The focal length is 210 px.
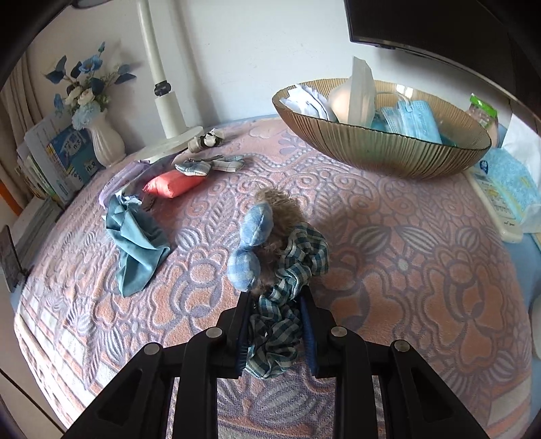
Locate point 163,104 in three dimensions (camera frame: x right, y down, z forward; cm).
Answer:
(-22.1, -27.1, 31.3)

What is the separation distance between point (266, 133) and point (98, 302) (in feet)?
1.03

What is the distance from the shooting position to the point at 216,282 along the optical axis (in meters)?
0.14

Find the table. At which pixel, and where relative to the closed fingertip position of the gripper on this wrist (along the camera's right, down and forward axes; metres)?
(423, 270), offset (0.103, -0.014, -0.013)

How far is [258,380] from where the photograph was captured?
3.73 inches

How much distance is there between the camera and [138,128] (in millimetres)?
433

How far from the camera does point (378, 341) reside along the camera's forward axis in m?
0.10

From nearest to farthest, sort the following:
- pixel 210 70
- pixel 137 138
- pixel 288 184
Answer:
pixel 288 184 < pixel 210 70 < pixel 137 138

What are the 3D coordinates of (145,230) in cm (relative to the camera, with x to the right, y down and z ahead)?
(-12.2, -0.7, 17.4)

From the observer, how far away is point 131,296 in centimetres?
14.8

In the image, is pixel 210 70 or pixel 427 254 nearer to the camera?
pixel 427 254

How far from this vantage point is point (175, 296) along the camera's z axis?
0.14 metres

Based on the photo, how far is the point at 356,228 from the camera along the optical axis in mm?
151

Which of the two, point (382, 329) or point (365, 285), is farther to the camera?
point (365, 285)

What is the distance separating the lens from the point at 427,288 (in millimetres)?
107

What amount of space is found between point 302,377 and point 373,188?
0.552 feet

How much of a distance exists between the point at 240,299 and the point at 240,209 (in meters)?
0.11

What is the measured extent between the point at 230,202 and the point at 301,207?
7.1 centimetres
